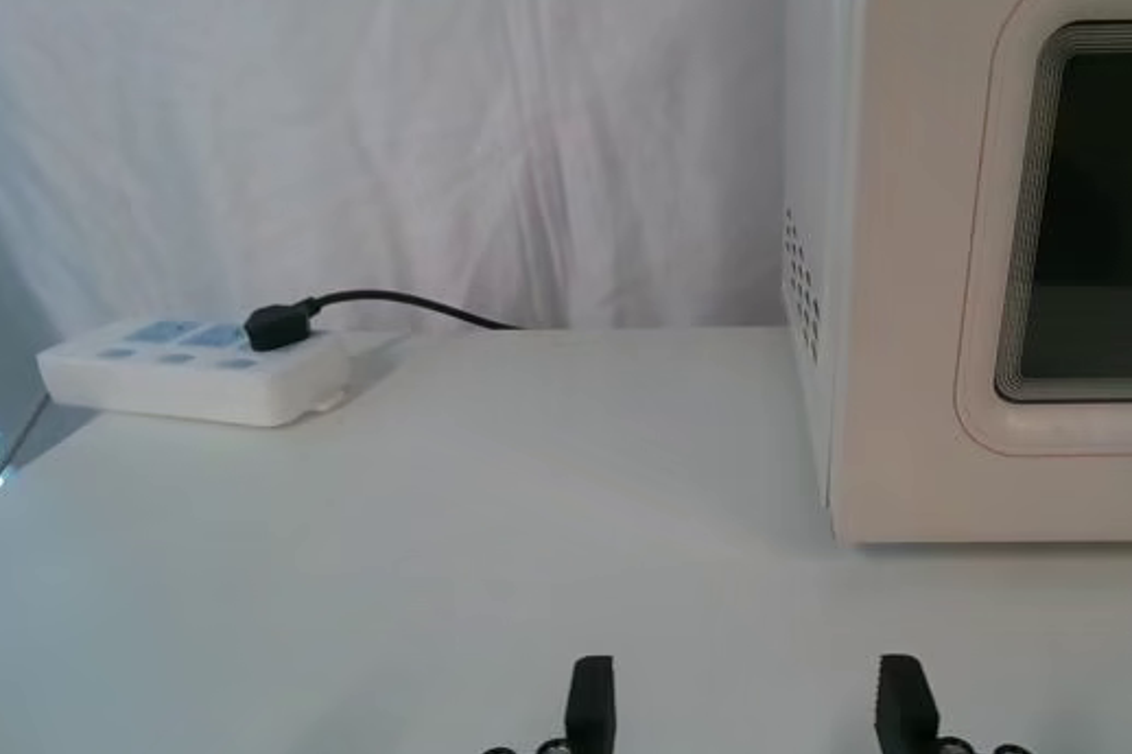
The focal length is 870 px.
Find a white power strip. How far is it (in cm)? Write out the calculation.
Location: (199, 370)
Edge pixels: (38, 356), (347, 384)
Span in pixels = sqrt((347 - 38)**2 + (384 - 356)**2) = 310 px
Real span ~ 18.1 cm
Depth = focal length * real span / span in pixels = 870 * 18.1 / 310 = 50.8 cm
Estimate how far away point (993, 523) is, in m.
0.327
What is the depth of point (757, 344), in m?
0.562
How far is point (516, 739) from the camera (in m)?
0.267
